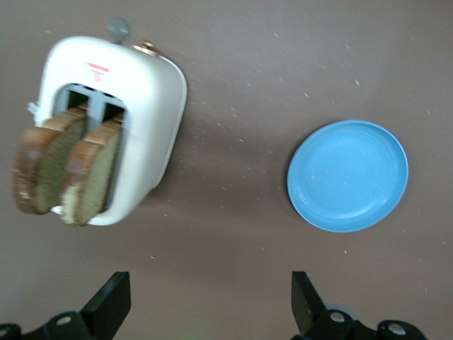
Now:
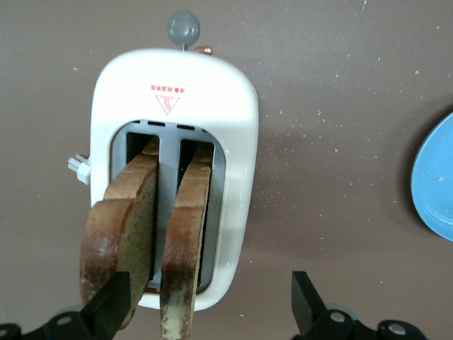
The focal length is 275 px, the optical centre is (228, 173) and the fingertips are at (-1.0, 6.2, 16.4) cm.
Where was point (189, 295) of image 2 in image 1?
[80, 191]
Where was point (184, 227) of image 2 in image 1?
[83, 151]
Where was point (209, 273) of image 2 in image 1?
[112, 198]
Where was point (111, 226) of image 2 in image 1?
[39, 142]
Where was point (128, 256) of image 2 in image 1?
[49, 166]
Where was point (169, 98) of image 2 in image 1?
[99, 73]
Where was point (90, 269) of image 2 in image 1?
[20, 164]
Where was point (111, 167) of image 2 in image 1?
[55, 112]
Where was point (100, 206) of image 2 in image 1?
[33, 128]
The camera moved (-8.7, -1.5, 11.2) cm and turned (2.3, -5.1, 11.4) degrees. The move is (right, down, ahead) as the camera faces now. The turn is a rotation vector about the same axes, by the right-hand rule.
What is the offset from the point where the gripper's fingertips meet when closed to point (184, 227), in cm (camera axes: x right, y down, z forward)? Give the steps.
Match in image 1: (83, 151)
Lens distortion: small
Corrected for the turn = (83, 151) rotated by (-2.3, 5.1, -11.4) degrees = (113, 188)
Disparity in x = 113 - 184 = -71 px
Pixels from centre = 113 - 228 = -115 px
Depth = (focal length * move right - pixels from centre * move ahead) / disparity = (275 * (-8.7) - (-115) * 11.2) / (-71) = (-2392.5 - (-1288)) / (-71) = -1104.5 / (-71) = 15.6 cm
Right of the camera = (x - centre x) * depth / focal length = (184 - 228) * 15.6 / 275 = -2.5 cm
Down from the camera = (y - centre y) * depth / focal length = (227 - 173) * 15.6 / 275 = 3.1 cm
From the fingertips = (right, down, depth) - fingertips = (-2.5, 3.1, 15.6) - (-1.0, 6.2, 16.4) = (-1.5, -3.1, -0.8) cm
Between the fingers? no
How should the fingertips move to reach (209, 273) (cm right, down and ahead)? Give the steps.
Match in image 1: (112, 198)
Lens distortion: small
Corrected for the turn = (112, 198) rotated by (-2.3, 5.1, -11.4) degrees = (147, 228)
Disparity in x = 147 - 209 = -62 px
Pixels from centre = 147 - 228 = -81 px
Depth = (focal length * move right - pixels from centre * move ahead) / disparity = (275 * (-8.7) - (-81) * 11.2) / (-62) = (-2392.5 - (-907.2)) / (-62) = -1485.3 / (-62) = 24.0 cm
Right of the camera = (x - centre x) * depth / focal length = (209 - 228) * 24.0 / 275 = -1.7 cm
Down from the camera = (y - centre y) * depth / focal length = (273 - 173) * 24.0 / 275 = 8.7 cm
From the fingertips = (right, down, depth) - fingertips = (-1.7, 8.7, 24.0) - (-1.0, 6.2, 16.4) = (-0.7, 2.5, 7.6) cm
Between the fingers? no
